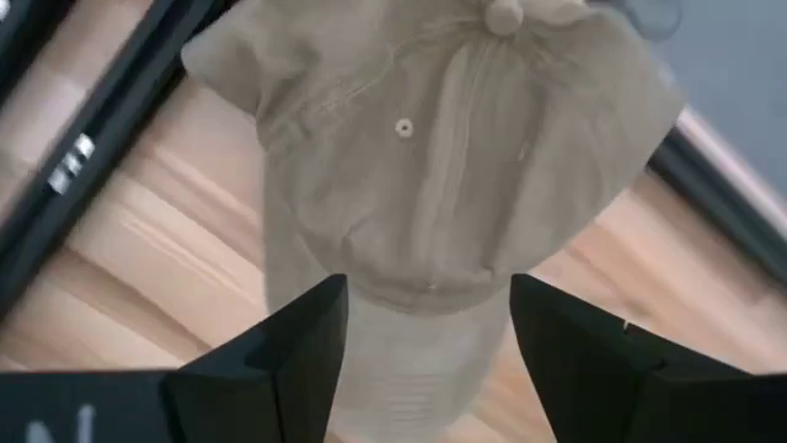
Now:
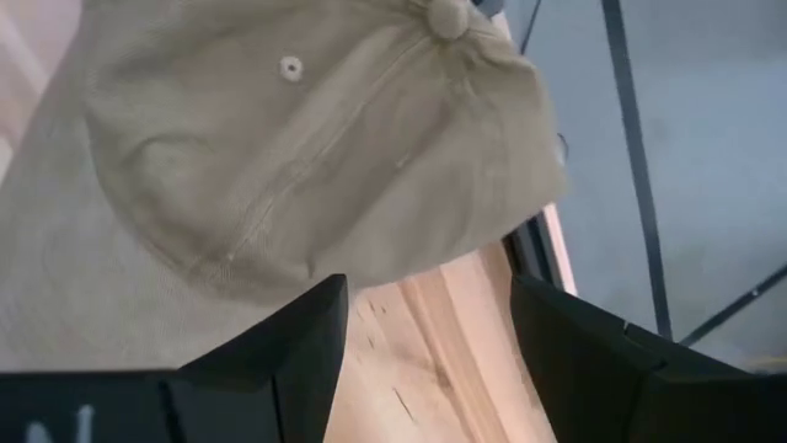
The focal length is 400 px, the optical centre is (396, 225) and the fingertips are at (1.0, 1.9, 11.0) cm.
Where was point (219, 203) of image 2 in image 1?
[409, 252]
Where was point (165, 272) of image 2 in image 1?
[393, 314]
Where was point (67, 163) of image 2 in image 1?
[299, 267]
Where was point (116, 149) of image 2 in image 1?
[333, 249]
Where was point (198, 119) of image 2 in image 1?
[369, 203]
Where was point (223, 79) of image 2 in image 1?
[368, 164]
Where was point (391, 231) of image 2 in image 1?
[540, 214]
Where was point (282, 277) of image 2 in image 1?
[474, 285]
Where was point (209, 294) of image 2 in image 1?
[428, 317]
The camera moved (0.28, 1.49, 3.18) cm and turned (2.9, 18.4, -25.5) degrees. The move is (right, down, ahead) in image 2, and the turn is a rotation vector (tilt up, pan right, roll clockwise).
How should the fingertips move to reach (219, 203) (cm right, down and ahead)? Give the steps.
In image 1: (409, 252)
Lens distortion: small
Corrected for the turn = (409, 252) rotated by (-2.9, -18.4, 25.5) degrees = (263, 247)
Shift in x = 263 - 219 = 44 px
Pixels from centre = 263 - 396 = -133 px
Depth = (focal length * move right - pixels from centre * move ahead) / shift = (400 * 0.28 - (-133) * 3.18) / 44 = (112 - (-422.94)) / 44 = 534.94 / 44 = 12.2 cm
Right of the camera = (x - centre x) * depth / focal length = (219 - 396) * 12.2 / 400 = -5.4 cm
Down from the camera = (y - centre y) * depth / focal length = (203 - 225) * 12.2 / 400 = -0.7 cm
Offset = (right, down, depth) - fingertips = (-5.4, -0.7, 12.2) - (1.0, 1.9, 11.0) = (-6.4, -2.6, 1.2) cm
Would closing now pinch that exact spot? no
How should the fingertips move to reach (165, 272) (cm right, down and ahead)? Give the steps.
In image 1: (393, 314)
Lens distortion: small
Corrected for the turn = (393, 314) rotated by (-2.9, -18.4, 25.5) degrees = (216, 301)
Shift in x = 216 - 165 = 51 px
Pixels from centre = 216 - 396 = -180 px
Depth = (focal length * move right - pixels from centre * move ahead) / shift = (400 * 0.28 - (-180) * 3.18) / 51 = (112 - (-572.4)) / 51 = 684.4 / 51 = 13.4 cm
Right of the camera = (x - centre x) * depth / focal length = (165 - 396) * 13.4 / 400 = -7.7 cm
Down from the camera = (y - centre y) * depth / focal length = (272 - 225) * 13.4 / 400 = 1.6 cm
Offset = (right, down, depth) - fingertips = (-7.7, 1.6, 13.4) - (1.0, 1.9, 11.0) = (-8.7, -0.3, 2.4) cm
Would closing now pinch that exact spot? no
